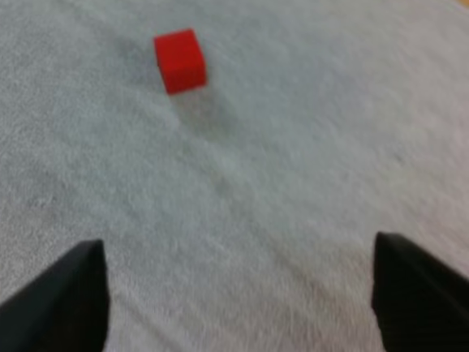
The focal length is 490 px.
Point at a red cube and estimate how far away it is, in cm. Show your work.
Pixel: (181, 62)
Edges: (172, 33), (189, 88)
Size in the image = √((189 - 172)² + (88 - 33)²) = 58 px
Physical size ≈ 5.3 cm
Depth = focal length × physical size / size in the image = 490 × 5.3 / 58 = 44.8 cm
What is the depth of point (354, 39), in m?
0.509
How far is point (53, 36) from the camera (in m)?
0.503
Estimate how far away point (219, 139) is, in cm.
46.3
